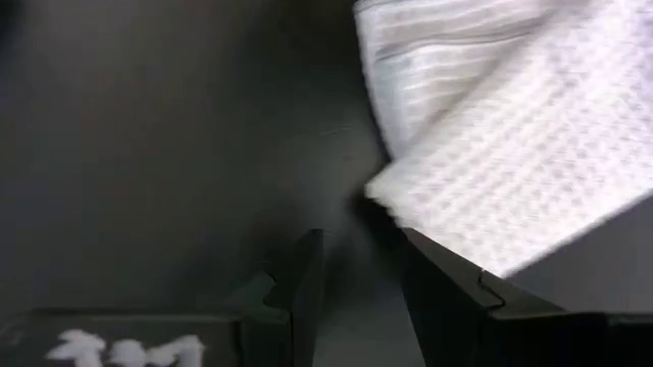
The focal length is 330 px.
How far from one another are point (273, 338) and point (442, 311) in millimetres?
43

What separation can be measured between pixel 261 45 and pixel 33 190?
4.91 inches

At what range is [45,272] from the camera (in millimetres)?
144

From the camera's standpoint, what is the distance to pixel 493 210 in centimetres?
13.7

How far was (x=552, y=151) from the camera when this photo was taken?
141 millimetres

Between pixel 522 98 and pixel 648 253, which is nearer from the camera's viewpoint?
pixel 522 98

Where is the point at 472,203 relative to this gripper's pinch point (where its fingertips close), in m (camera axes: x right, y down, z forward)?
(0.050, -0.011, 0.027)

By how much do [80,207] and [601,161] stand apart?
0.772 feet

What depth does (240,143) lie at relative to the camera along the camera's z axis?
15.8cm

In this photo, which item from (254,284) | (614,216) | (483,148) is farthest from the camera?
(614,216)

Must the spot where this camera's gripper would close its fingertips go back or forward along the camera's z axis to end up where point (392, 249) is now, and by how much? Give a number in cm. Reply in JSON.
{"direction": "forward", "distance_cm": 4.9}

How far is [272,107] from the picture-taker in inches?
6.39

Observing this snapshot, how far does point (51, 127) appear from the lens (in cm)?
15.1

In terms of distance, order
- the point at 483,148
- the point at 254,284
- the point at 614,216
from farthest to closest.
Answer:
the point at 614,216, the point at 483,148, the point at 254,284

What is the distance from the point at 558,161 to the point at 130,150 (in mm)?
193

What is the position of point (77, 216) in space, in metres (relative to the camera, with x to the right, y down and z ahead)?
(-0.113, 0.014, 0.148)

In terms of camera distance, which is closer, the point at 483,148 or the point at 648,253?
the point at 483,148

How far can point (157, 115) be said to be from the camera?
157 millimetres

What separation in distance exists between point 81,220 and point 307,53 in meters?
0.133

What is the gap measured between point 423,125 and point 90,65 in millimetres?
160

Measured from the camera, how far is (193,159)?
15.6 cm

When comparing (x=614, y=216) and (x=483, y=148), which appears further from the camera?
(x=614, y=216)

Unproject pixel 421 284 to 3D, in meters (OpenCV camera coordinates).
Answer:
(0.024, 0.025, 0.083)

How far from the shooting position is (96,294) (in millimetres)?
145

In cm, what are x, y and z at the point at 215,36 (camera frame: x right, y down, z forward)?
(-5.6, -7.5, 16.4)

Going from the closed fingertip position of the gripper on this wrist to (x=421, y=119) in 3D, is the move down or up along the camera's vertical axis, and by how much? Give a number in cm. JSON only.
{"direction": "up", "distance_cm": 4.8}

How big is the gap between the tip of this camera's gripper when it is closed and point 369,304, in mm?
59
